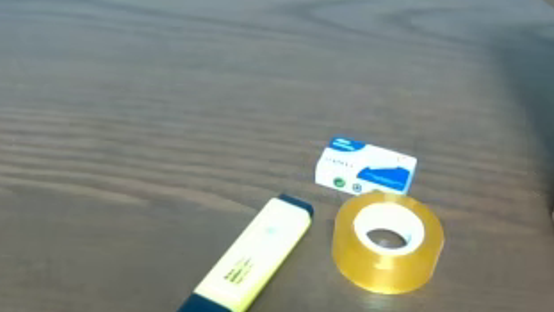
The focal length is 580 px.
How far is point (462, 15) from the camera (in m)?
0.512
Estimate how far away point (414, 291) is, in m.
0.290
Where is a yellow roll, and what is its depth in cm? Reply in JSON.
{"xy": [387, 270], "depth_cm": 28.1}
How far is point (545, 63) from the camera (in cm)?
45.9
